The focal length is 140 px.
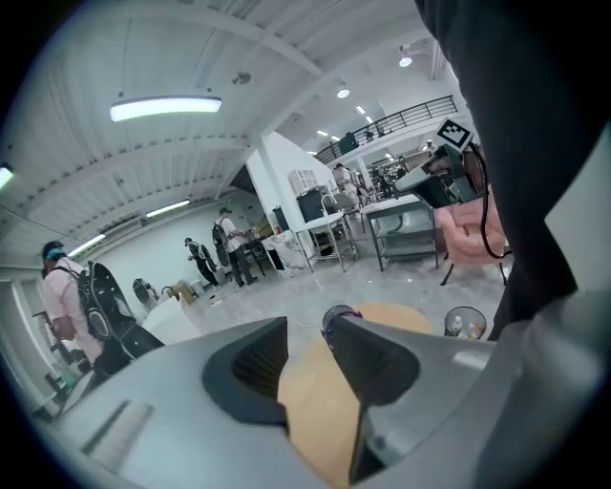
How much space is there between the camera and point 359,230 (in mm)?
2640

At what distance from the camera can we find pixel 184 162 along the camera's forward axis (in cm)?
213.0

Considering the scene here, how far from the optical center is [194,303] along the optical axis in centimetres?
319.9

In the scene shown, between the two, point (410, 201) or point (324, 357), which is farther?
point (410, 201)

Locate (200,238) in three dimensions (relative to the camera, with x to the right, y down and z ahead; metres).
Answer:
(-3.496, -0.318, 4.086)

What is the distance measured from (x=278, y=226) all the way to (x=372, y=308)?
97.17 inches

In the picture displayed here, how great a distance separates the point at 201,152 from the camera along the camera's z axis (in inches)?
82.67

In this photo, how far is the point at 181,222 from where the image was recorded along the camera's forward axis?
3678 mm

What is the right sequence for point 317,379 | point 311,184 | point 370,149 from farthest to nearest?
point 370,149, point 311,184, point 317,379

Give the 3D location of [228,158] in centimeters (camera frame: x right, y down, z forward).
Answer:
(-187.5, -213.2, 283.8)

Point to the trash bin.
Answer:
(465, 323)

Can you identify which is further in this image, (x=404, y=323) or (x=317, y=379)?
(x=404, y=323)

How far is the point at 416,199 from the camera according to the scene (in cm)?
118.0

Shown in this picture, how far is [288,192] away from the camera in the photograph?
8.517ft

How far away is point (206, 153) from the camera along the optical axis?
2260 millimetres

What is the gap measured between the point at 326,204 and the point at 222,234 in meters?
2.152

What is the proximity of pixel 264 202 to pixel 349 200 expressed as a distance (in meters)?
2.001

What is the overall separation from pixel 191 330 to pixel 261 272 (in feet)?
7.326
